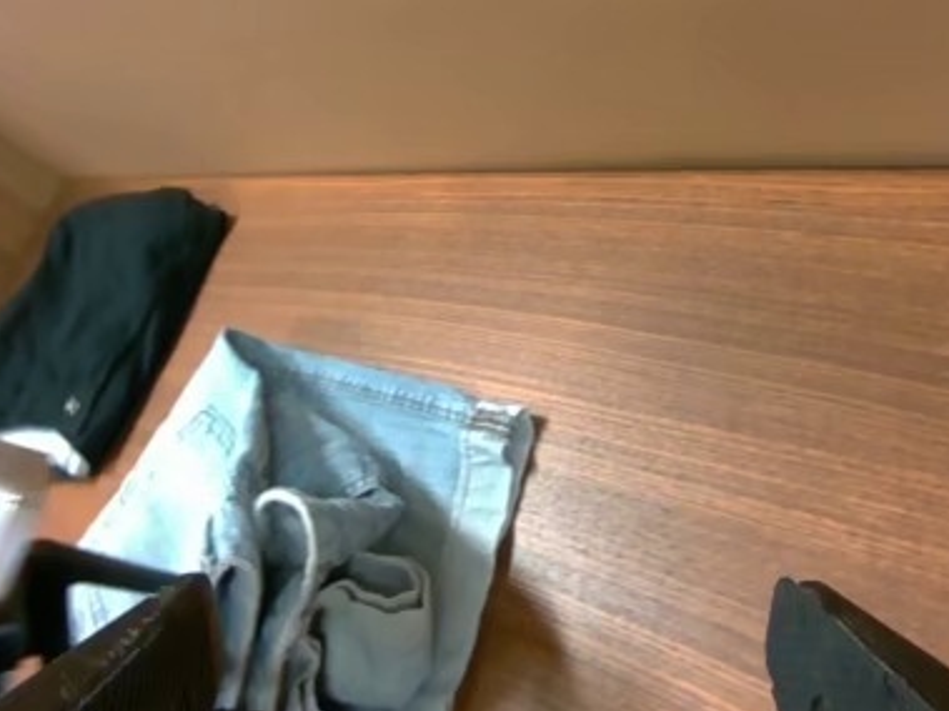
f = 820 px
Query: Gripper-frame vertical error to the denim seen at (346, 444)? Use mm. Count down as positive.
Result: 190
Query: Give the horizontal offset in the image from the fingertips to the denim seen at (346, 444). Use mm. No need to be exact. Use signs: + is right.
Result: -98
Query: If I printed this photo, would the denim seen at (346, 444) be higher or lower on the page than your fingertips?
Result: Higher
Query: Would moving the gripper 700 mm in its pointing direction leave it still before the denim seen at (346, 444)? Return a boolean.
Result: False
